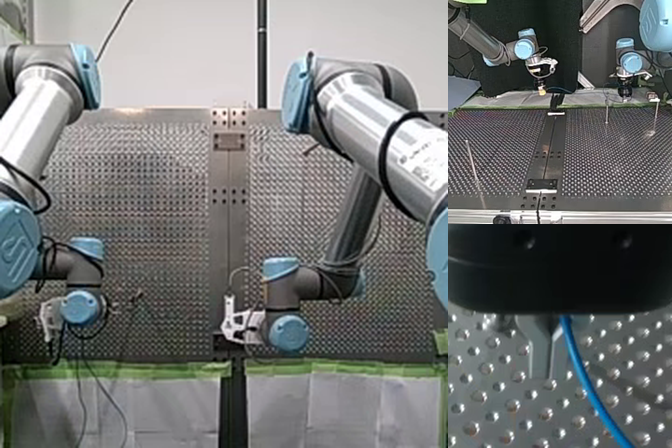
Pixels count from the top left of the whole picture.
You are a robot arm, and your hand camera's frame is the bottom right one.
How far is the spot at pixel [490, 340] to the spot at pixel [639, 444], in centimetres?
Around 11.0cm
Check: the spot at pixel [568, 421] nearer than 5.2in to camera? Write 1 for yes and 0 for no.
0
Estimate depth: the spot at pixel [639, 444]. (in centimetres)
Around 26.5cm
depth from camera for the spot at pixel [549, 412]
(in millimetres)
Around 260mm
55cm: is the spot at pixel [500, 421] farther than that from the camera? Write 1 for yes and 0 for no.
0
